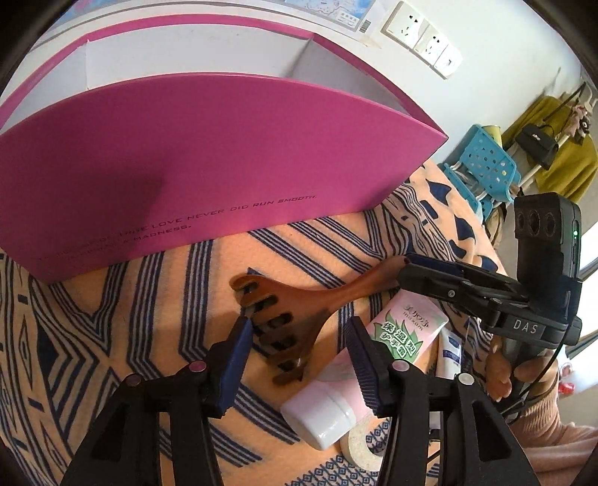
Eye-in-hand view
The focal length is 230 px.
The depth at the spot at pixel (349, 248) is 17.9 cm.
The spot at pixel (287, 311) has a depth from the camera of 12.5 cm.
The z-distance from the camera to the spot at pixel (402, 124) is 10.3 cm.
The estimated distance from the spot at pixel (412, 442) to the spot at pixel (225, 438) is 9.3 cm.
The depth of the spot at pixel (293, 229) exceeds that of the spot at pixel (412, 442) by 12.7 cm.
Comparing how far the spot at pixel (225, 438) and the spot at pixel (430, 334) are from the camera, the nearer is the spot at pixel (225, 438).
The actual distance between the spot at pixel (402, 124) and the spot at pixel (349, 248) is close to 10.2 cm.
